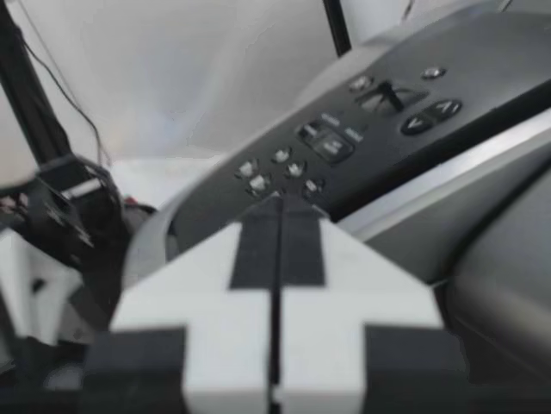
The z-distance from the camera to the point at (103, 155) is 40.0 in.
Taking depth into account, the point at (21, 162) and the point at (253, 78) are 15.2 in apart.
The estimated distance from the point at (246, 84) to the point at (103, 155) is 12.7 in.
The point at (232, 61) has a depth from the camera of 33.6 in.
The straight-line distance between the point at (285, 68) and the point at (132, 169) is 13.5 in.
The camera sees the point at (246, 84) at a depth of 34.3 in.
